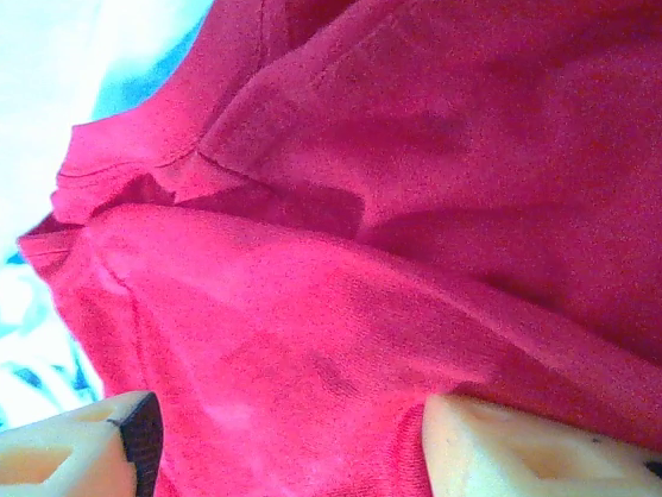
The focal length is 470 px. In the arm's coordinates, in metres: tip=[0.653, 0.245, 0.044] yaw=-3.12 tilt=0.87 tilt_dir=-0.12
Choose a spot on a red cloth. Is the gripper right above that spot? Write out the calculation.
Red cloth: pixel (388, 196)
Spot straight below the gripper: (349, 379)
Error right in the image ~ 0.002 m
Error up in the image ~ 0.041 m
Image right, in the arm's axes = (cos(yaw), sin(yaw)) = (cos(-3.12), sin(-3.12)) = (-1.000, -0.022)
Image up, in the arm's axes = (-sin(yaw), cos(yaw)) = (0.022, -1.000)
Move = error right * image right + error up * image up = 0.002 * (-1.000, -0.022) + 0.041 * (0.022, -1.000) = (-0.001, -0.041) m
New position = tip + move = (0.653, 0.245) + (-0.001, -0.041) = (0.652, 0.204) m
Length of the move = sqrt((-0.001)**2 + (-0.041)**2) = 0.041 m
Lined up (within 0.02 m)? 0.041 >= 0.02, so no
